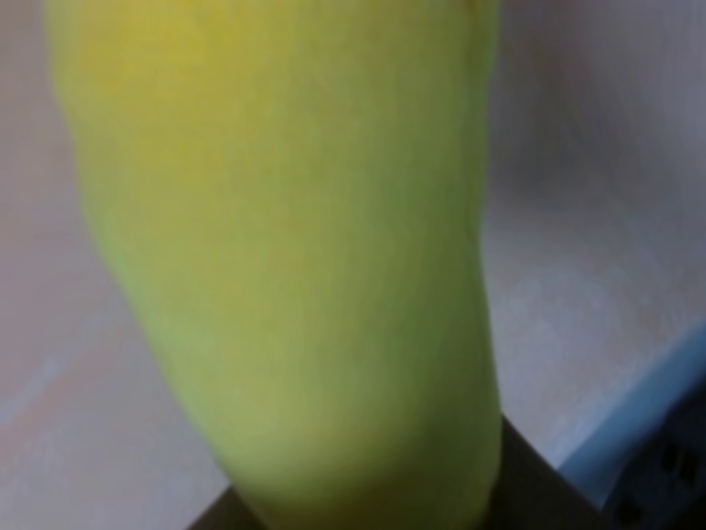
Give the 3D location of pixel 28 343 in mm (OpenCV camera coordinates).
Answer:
(-148, 33, 303)

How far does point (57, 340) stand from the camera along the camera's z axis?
0.305m

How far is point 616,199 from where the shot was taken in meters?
0.349

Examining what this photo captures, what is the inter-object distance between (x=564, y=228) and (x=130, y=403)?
23.2 centimetres

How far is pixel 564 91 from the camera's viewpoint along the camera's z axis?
0.330 metres

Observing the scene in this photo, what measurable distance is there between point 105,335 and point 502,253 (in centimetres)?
19.6

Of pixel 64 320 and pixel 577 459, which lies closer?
pixel 64 320

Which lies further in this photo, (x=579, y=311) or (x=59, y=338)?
(x=579, y=311)

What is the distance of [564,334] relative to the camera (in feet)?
1.184

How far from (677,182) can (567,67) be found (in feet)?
0.290

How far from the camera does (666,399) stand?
1.265 feet

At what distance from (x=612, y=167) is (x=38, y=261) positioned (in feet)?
0.915

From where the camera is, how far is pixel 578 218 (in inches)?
13.66

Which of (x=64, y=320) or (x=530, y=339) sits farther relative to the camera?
(x=530, y=339)

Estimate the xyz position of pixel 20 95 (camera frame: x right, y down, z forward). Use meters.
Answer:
(-0.140, -0.072, 0.280)

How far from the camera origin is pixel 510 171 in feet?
1.093

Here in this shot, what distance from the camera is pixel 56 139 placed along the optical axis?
0.287 m
